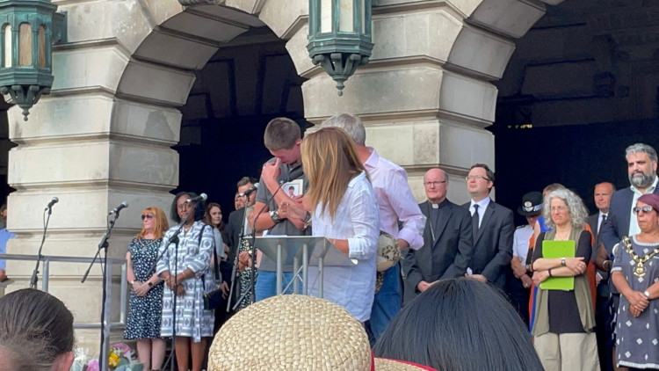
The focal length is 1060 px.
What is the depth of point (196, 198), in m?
8.695
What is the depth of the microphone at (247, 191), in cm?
709.8
